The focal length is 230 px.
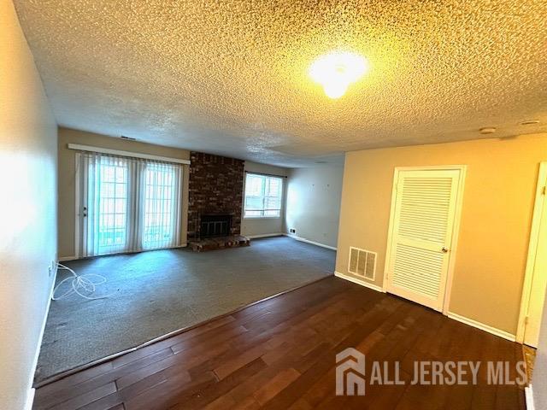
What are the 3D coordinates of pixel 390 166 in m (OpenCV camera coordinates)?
(1.85, -0.60, 3.57)

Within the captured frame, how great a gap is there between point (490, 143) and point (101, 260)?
621cm

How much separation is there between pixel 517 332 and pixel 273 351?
276cm

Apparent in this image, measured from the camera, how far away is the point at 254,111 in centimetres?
238

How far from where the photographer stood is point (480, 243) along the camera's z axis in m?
2.78

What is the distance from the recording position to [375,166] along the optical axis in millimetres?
3748

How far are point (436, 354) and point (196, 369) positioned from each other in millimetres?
2285

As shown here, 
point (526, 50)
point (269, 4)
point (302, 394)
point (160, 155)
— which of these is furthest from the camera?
point (160, 155)

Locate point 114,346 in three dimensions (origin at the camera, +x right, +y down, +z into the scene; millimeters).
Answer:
(-1435, 1273, 2025)

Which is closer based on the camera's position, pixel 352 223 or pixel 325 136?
pixel 325 136

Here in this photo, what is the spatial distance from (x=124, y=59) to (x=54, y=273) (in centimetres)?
320

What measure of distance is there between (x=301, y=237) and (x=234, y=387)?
5672mm

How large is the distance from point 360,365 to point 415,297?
5.95 feet

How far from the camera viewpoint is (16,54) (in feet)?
3.90

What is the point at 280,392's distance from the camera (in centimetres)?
169

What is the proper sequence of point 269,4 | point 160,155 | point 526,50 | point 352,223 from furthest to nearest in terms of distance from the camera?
point 160,155 > point 352,223 > point 526,50 > point 269,4

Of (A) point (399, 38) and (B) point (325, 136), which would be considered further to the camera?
(B) point (325, 136)

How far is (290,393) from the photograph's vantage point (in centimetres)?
169

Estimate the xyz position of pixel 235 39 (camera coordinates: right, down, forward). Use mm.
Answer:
(-213, -927, 1262)

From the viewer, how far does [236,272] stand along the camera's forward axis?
13.2ft

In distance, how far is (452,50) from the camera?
1238mm

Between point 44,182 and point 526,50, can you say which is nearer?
point 526,50

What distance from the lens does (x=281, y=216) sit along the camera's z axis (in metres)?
7.82
